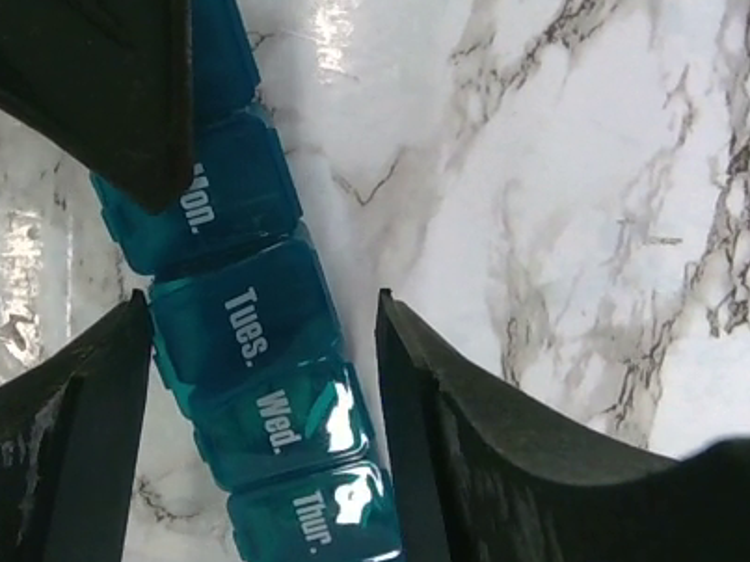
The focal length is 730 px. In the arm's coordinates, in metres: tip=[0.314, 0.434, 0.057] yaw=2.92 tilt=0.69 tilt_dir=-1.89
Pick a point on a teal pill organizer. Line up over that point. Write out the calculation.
Teal pill organizer: pixel (317, 518)
Going straight down, the gripper lands at: (261, 300)
Error right in the picture ~ 0.013 m
Error up in the picture ~ -0.056 m
Picture right, in the arm's axes = (cos(yaw), sin(yaw)) = (cos(2.92), sin(2.92)) = (-0.976, 0.220)
Picture up, in the arm's axes = (-sin(yaw), cos(yaw)) = (-0.220, -0.976)
Move = error right * picture right + error up * picture up = 0.013 * (-0.976, 0.220) + (-0.056) * (-0.220, -0.976) = (0.000, 0.058) m
Goal = tip + move = (0.314, 0.434) + (0.000, 0.058) = (0.314, 0.492) m
Distance to move = sqrt(0.000**2 + 0.058**2) = 0.058 m
Lined up before moving (within 0.02 m)? 0.058 >= 0.02, so no
